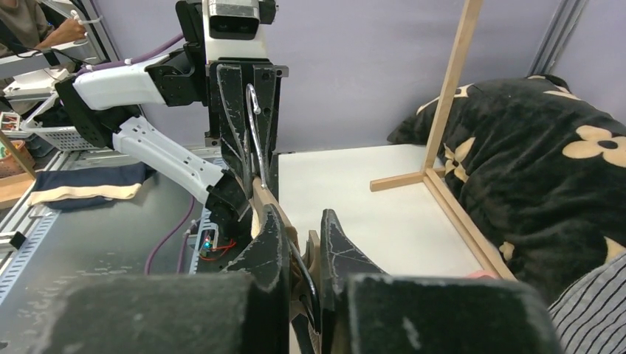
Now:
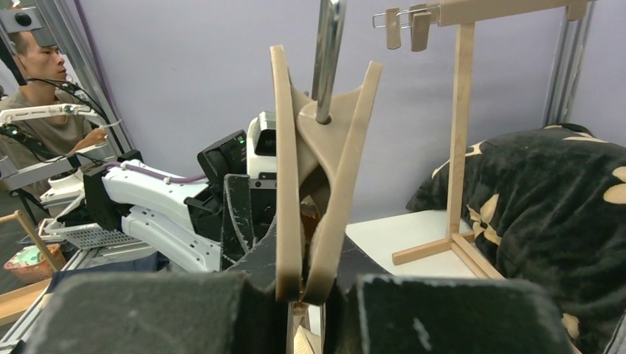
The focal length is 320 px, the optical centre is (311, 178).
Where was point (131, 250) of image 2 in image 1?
[116, 156]
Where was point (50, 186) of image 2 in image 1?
[13, 79]
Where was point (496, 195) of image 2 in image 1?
[472, 138]
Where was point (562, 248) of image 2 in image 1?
[518, 191]
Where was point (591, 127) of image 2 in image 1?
[570, 83]
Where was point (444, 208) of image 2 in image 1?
[423, 144]
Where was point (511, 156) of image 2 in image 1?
[494, 103]
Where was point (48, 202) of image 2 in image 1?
[14, 96]
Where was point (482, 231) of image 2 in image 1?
[453, 168]
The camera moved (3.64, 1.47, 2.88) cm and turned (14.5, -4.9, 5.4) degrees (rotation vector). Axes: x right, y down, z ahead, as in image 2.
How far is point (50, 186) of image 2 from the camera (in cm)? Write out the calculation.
Match in image 1: (13, 79)
Lens distortion: small
Corrected for the turn = (13, 79) rotated by (-14.5, 4.9, -5.4) degrees = (65, 191)
Shift in x = 65 - 50 = 15 px
Pixels from centre = 65 - 311 = -246 px
Depth = (focal length × move right - pixels from centre × move ahead) / shift = (320 × 3.64 - (-246) × 2.88) / 15 = (1164.8 - (-708.48)) / 15 = 1873.28 / 15 = 124.9 cm
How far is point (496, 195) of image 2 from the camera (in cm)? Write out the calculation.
Match in image 1: (472, 138)
Lens distortion: small
Corrected for the turn = (472, 138) rotated by (-14.5, 4.9, -5.4) degrees = (506, 202)
Shift in x = 506 - 496 = 10 px
Pixels from centre = 506 - 311 = 195 px
Depth = (focal length × move right - pixels from centre × move ahead) / shift = (320 × 3.64 - 195 × 2.88) / 10 = (1164.8 - 561.6) / 10 = 603.2 / 10 = 60.3 cm
